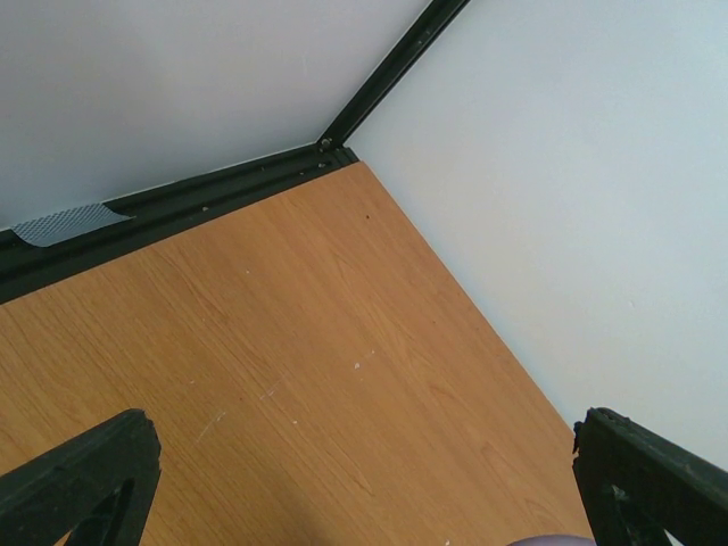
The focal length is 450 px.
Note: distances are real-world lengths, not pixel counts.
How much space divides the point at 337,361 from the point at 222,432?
5.90 inches

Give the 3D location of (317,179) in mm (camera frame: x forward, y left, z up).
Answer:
(621, 59, 133)

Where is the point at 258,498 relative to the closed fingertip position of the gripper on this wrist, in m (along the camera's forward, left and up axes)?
(0.269, 0.085, -0.150)

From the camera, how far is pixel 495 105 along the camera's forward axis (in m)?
0.599

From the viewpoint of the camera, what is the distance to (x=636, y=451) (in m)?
0.073

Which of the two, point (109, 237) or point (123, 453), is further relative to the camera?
point (109, 237)

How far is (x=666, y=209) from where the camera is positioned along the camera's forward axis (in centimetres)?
53.9

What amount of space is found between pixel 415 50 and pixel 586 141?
0.839ft

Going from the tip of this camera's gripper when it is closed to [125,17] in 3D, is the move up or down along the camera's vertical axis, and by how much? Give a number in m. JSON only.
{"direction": "up", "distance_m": 0.202}

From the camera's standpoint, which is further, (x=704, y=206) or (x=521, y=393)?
(x=521, y=393)

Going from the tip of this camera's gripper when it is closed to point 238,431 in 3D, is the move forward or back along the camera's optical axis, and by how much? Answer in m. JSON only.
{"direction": "forward", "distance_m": 0.287}

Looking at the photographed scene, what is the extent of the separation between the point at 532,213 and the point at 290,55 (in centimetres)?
38.6

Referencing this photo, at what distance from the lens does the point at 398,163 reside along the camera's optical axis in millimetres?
711

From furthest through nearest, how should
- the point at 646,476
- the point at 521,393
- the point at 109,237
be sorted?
the point at 521,393, the point at 109,237, the point at 646,476

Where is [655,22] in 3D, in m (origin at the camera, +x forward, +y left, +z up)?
(0.477, -0.320, 0.273)

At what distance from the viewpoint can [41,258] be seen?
1.199ft

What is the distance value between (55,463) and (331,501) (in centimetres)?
38.0

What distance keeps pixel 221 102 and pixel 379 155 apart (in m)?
0.327

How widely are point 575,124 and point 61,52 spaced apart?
539 mm

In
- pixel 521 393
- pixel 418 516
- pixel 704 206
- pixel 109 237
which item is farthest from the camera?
pixel 521 393

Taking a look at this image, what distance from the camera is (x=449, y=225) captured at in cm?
70.5

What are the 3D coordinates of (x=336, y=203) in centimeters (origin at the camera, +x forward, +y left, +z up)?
(61.9, 3.3, 9.9)

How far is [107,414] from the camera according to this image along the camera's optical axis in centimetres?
32.7

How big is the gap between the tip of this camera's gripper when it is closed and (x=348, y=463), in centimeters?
37.1

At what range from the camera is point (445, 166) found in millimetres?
670

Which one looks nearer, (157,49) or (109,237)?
(157,49)

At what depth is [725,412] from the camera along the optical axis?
1.947ft
